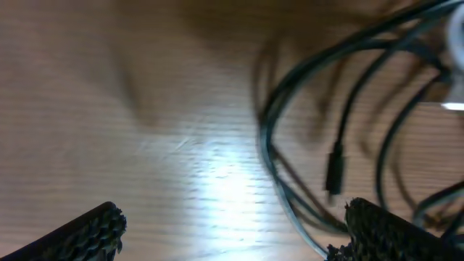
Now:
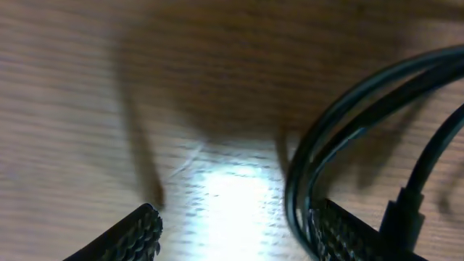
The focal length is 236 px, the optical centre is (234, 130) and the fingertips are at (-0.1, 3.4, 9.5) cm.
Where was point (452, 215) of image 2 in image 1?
[368, 152]
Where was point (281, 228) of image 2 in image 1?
[259, 180]
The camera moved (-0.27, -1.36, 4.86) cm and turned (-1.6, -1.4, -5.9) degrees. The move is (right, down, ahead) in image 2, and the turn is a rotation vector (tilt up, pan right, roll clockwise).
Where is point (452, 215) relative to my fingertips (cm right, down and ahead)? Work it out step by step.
Same point in image 1: (368, 152)
Lens distortion: small
Corrected for the turn = (368, 152) rotated by (1.6, 1.4, 5.9) degrees = (373, 160)
Shift in x = 373 - 452 = -79 px
Pixels from centre = 373 - 234 = 139 px
Depth = (focal length * move right - pixels from centre * move ahead) / shift = (236 * (-0.27) - 139 * 4.86) / (-79) = (-63.72 - 675.54) / (-79) = -739.26 / (-79) = 9.4 cm
Right of the camera = (x - centre x) * depth / focal length = (452 - 234) * 9.4 / 236 = 8.7 cm
Down from the camera = (y - centre y) * depth / focal length = (215 - 130) * 9.4 / 236 = 3.4 cm
From the fingertips = (right, down, depth) - fingertips = (8.7, 3.4, 9.4) - (-0.1, 3.4, 9.5) = (8.8, 0.0, -0.1) cm
Between the fingers? no
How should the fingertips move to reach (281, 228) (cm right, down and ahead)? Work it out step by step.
Same point in image 1: (259, 180)
Lens distortion: small
Corrected for the turn = (259, 180) rotated by (1.6, 1.4, 5.9) degrees = (260, 176)
Shift in y = 176 - 228 = -52 px
Pixels from centre = 176 - 130 = 46 px
Depth = (focal length * move down - pixels from centre * move ahead) / shift = (236 * (-1.36) - 46 * 4.86) / (-52) = (-320.96 - 223.56) / (-52) = -544.52 / (-52) = 10.5 cm
Right of the camera = (x - centre x) * depth / focal length = (281 - 234) * 10.5 / 236 = 2.1 cm
Down from the camera = (y - centre y) * depth / focal length = (228 - 130) * 10.5 / 236 = 4.4 cm
From the fingertips = (right, down, depth) - fingertips = (2.1, 4.4, 10.5) - (-0.1, 3.4, 9.5) = (2.2, 1.0, 1.0) cm
Between the fingers? maybe
